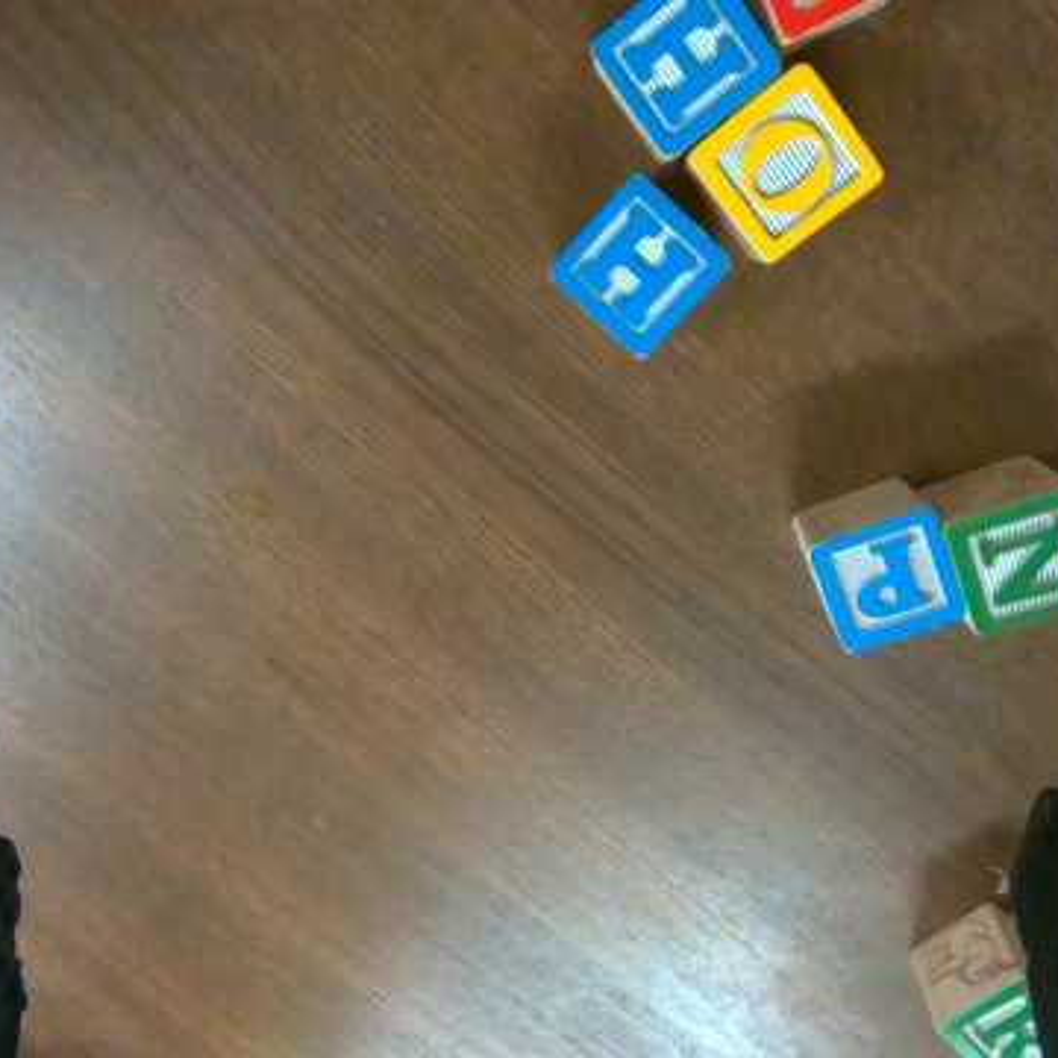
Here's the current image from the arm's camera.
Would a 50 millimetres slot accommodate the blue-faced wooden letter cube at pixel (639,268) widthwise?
Yes
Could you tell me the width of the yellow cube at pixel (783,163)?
Around 30 millimetres, I'd say.
